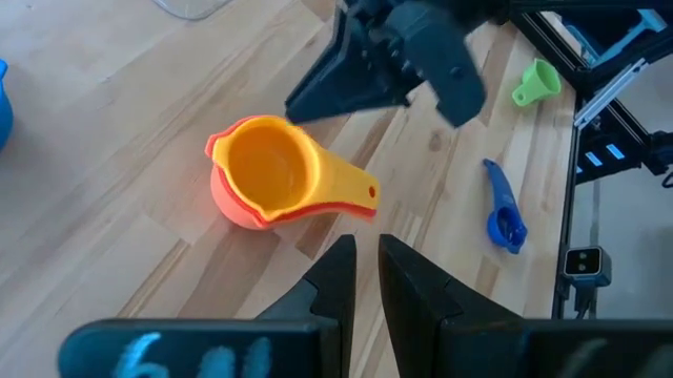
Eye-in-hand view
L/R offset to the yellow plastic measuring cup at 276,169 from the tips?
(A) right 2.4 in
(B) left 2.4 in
(B) left 2.4 in
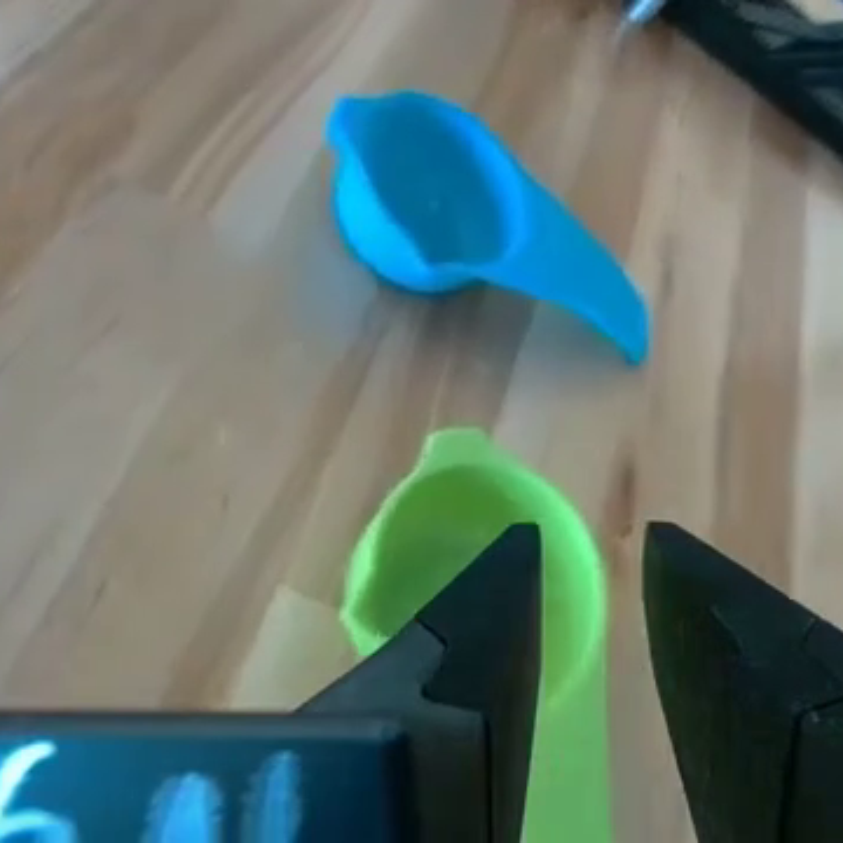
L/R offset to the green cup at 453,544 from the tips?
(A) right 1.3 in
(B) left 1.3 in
(B) left 1.3 in
